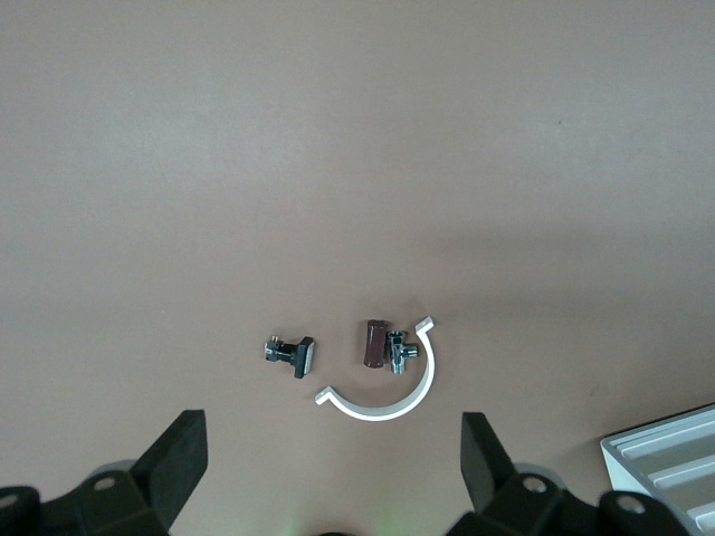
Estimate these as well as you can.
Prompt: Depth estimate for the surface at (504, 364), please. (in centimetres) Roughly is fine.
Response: 62 cm

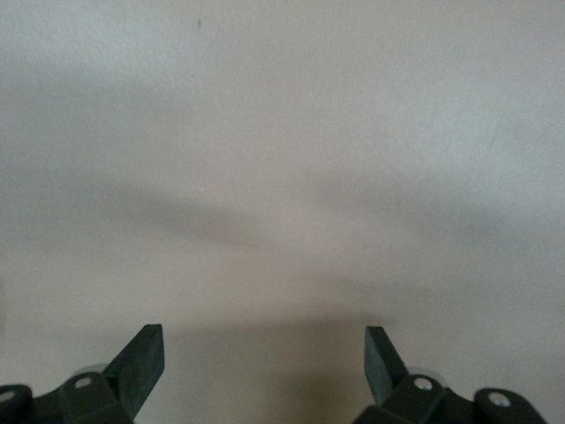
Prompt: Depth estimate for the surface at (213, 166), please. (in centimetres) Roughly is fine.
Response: 28 cm

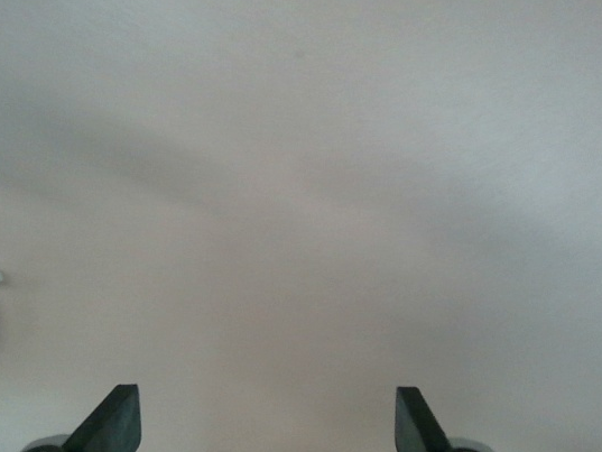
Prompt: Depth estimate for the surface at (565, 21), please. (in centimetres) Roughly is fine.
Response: 31 cm

